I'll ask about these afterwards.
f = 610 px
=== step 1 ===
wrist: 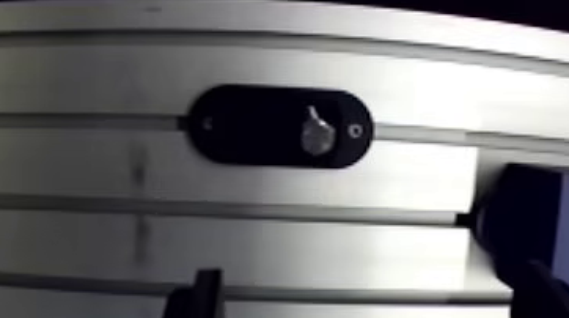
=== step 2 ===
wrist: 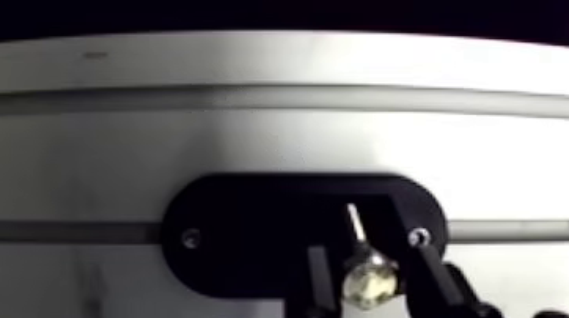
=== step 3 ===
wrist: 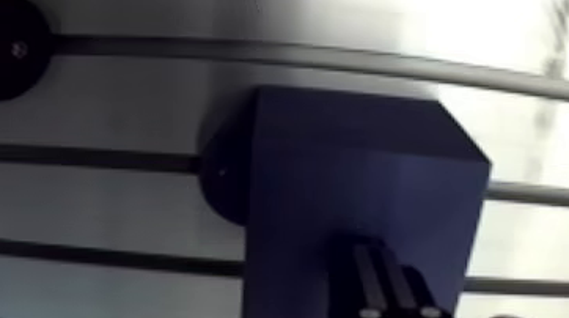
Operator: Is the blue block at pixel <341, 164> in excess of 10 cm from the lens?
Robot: yes
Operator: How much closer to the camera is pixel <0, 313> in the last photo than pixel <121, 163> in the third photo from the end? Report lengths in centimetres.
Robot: 6.1
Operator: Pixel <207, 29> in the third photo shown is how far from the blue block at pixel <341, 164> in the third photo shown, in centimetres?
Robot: 8.9
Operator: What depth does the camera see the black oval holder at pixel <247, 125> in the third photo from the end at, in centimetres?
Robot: 33.6
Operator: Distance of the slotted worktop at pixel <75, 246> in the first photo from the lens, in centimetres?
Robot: 34.8
